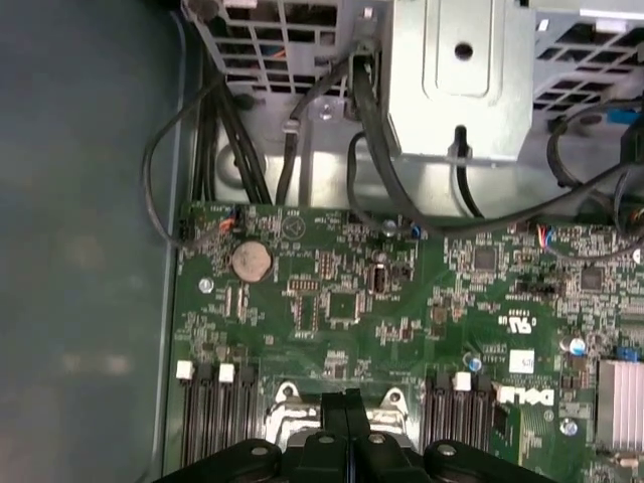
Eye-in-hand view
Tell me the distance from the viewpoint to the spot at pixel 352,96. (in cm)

15.1

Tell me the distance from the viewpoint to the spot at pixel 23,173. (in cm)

10.2

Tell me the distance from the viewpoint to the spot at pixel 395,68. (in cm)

13.2

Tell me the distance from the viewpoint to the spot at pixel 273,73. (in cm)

19.7

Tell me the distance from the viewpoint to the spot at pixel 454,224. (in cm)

21.2

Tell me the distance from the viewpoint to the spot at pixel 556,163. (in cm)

19.9

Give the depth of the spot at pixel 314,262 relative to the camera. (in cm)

21.1

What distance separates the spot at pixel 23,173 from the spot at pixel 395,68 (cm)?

11.3

